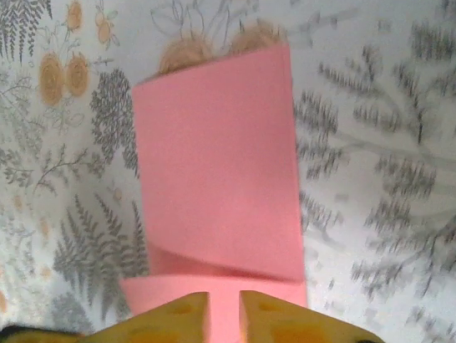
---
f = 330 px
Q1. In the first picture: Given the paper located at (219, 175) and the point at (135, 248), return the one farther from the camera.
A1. the point at (135, 248)

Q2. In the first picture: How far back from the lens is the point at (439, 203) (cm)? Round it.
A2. 11 centimetres

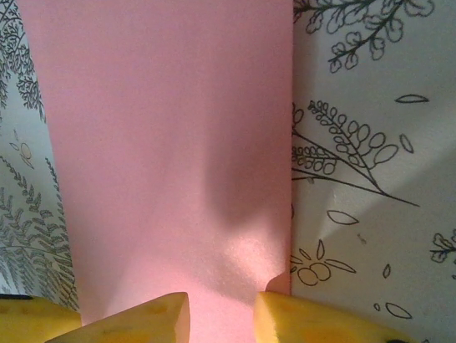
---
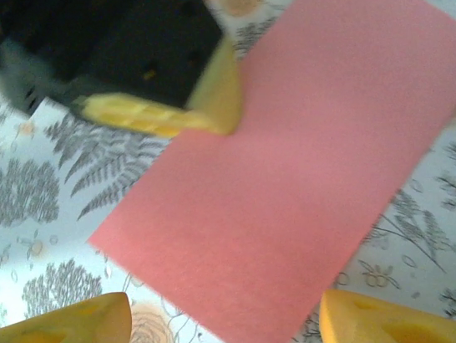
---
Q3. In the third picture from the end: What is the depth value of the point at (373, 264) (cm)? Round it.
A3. 12 centimetres

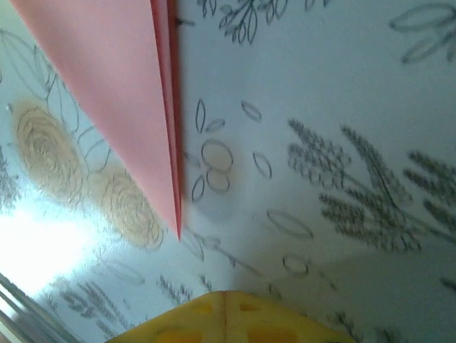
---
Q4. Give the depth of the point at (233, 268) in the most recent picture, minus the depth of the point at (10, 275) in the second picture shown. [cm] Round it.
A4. -11 centimetres

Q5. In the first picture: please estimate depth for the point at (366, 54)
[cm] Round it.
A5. 11 centimetres

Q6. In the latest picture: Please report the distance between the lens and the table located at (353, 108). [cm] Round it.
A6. 6 centimetres

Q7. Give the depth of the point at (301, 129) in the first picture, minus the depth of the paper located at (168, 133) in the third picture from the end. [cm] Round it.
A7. 4 centimetres

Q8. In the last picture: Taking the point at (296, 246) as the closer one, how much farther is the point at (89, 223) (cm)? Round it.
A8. 4 centimetres

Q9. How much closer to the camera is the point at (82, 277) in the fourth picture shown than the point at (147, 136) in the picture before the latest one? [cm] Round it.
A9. 7 centimetres

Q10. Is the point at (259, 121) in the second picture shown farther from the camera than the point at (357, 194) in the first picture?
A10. nope

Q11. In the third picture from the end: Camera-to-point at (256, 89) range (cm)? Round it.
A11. 7 centimetres

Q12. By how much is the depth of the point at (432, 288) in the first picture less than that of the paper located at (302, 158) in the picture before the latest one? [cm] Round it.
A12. 5 centimetres

